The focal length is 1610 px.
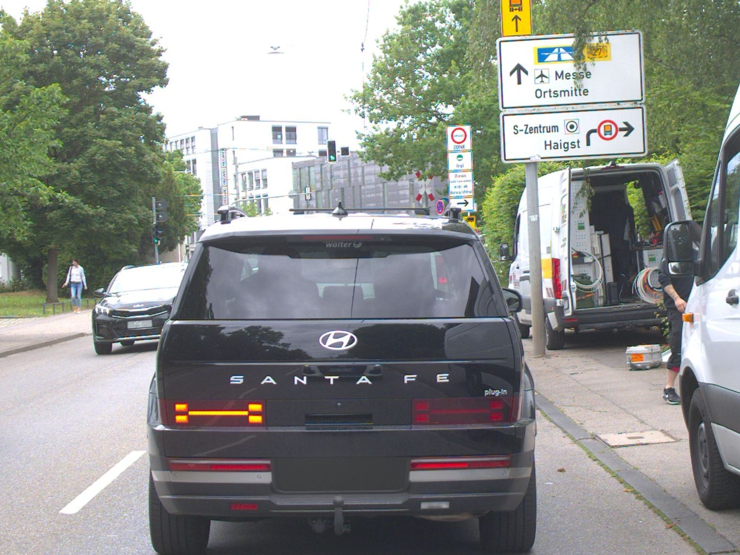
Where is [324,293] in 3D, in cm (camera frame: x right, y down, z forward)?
(-26, 9, 902)

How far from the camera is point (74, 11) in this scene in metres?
59.1

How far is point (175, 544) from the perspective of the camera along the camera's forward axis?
7.80m

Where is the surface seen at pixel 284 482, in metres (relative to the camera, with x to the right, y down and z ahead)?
(-0.36, 0.87, 6.84)

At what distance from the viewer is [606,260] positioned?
22672 millimetres

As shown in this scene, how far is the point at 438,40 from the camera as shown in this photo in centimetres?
6227

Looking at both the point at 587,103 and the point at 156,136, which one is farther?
the point at 156,136

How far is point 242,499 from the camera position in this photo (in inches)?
278

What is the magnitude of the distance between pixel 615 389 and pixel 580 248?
4816mm

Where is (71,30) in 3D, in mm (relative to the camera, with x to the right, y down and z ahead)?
(-10764, -8839, 58114)

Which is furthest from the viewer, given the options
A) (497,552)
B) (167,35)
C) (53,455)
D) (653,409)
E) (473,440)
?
(167,35)

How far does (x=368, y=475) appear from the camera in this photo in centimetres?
707

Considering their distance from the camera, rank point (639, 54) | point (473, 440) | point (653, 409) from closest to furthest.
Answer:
point (473, 440) → point (653, 409) → point (639, 54)

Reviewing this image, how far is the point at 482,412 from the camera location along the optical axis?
709 cm

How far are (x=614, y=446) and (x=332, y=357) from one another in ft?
20.0

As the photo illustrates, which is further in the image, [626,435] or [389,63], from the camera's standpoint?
[389,63]

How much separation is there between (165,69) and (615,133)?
38540 millimetres

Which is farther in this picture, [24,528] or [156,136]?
[156,136]

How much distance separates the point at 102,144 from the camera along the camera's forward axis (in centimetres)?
5810

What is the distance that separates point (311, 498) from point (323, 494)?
0.48ft

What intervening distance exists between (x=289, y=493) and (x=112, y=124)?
56.9 m

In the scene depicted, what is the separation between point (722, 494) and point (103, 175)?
50.0 meters

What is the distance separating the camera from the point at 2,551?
27.2 feet
